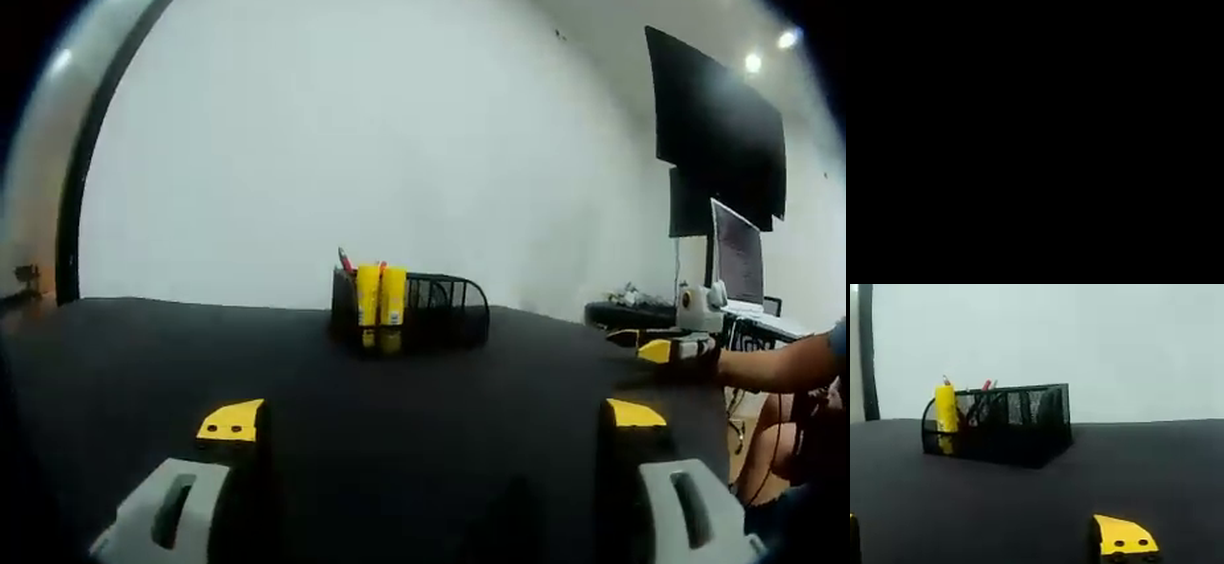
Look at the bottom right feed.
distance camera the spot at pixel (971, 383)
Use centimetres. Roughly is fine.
Maybe 72cm.
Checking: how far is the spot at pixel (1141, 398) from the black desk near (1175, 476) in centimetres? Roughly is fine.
32cm
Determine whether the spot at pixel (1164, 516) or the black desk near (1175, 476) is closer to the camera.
The spot at pixel (1164, 516) sits closer.
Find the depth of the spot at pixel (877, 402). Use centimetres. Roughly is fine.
Roughly 93cm from the viewpoint.
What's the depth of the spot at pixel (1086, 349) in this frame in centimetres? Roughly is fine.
About 57cm.
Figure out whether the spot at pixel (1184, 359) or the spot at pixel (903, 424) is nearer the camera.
the spot at pixel (1184, 359)
